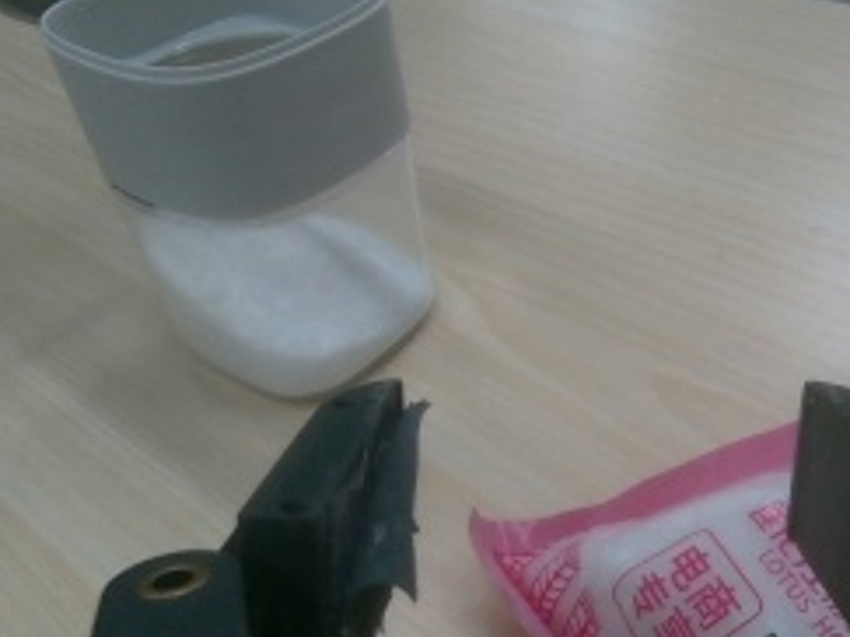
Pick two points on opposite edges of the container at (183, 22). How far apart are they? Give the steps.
Physical size ≈ 8.1 cm
Opposite edges: (117, 189), (387, 15)
Size in the image = √((387 - 117)² + (189 - 15)²) = 321 px
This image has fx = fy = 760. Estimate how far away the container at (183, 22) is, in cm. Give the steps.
Depth = focal length × physical size / size in the image = 760 × 8.1 / 321 = 19.2 cm
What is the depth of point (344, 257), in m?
0.212
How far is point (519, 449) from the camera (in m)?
0.219
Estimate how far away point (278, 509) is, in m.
0.069
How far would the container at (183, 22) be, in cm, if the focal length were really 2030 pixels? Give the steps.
Depth = focal length × physical size / size in the image = 2030 × 8.1 / 321 = 51.2 cm
